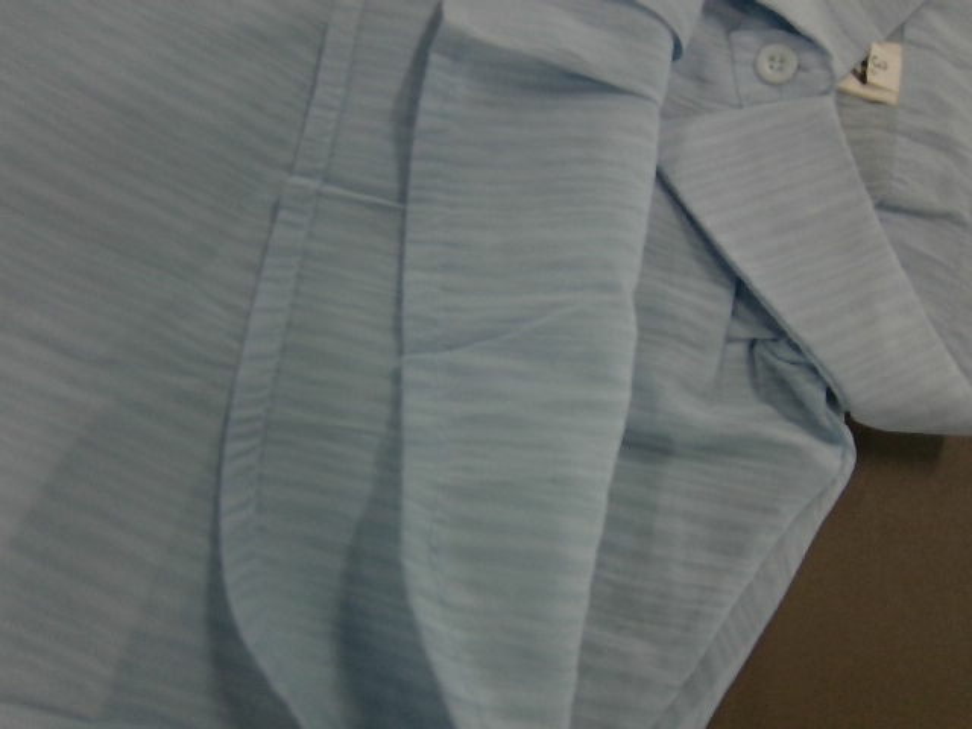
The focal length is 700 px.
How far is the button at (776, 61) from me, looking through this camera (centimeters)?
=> 21.1 centimeters.
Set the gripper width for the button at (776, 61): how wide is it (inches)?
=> 0.5 inches.
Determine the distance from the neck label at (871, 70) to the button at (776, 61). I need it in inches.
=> 1.4 inches.
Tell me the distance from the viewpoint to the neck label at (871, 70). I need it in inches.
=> 8.7 inches.
